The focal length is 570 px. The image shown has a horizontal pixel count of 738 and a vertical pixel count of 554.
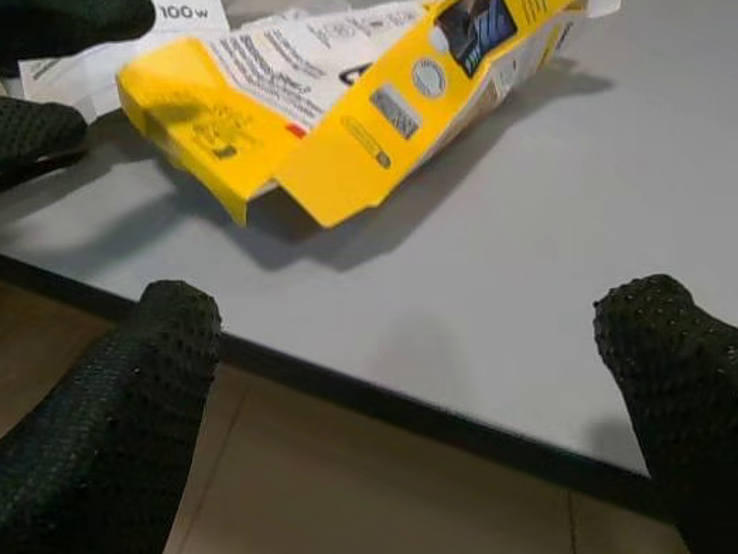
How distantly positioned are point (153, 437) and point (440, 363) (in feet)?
0.321

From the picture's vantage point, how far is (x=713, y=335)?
7.4 centimetres

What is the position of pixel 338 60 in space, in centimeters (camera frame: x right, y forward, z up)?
(-1.3, 24.6, 9.4)

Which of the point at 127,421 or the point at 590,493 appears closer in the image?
the point at 127,421

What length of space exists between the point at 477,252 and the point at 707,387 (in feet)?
0.398

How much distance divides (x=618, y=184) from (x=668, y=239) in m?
0.033

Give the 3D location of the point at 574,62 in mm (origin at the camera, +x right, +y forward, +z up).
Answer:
(105, 289, 110)

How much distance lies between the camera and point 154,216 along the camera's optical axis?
220 mm

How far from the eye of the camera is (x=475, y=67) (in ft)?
0.714

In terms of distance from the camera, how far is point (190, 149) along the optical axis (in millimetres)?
191

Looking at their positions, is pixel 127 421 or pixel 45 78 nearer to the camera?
pixel 127 421

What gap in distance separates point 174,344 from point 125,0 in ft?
0.459

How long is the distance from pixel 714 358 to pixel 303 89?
0.616ft

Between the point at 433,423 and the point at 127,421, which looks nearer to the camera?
the point at 127,421

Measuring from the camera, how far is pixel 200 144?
0.192 meters

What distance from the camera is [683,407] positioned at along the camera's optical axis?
76 mm

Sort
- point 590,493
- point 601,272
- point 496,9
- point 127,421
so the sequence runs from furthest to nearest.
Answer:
point 496,9
point 601,272
point 590,493
point 127,421

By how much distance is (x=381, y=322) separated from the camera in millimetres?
172

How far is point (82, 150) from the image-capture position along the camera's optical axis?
26.1cm

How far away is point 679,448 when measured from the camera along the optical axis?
77 mm

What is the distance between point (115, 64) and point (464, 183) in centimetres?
15.3

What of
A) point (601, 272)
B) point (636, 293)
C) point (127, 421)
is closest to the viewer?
point (127, 421)

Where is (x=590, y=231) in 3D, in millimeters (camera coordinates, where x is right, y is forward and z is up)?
(75, 193, 16)
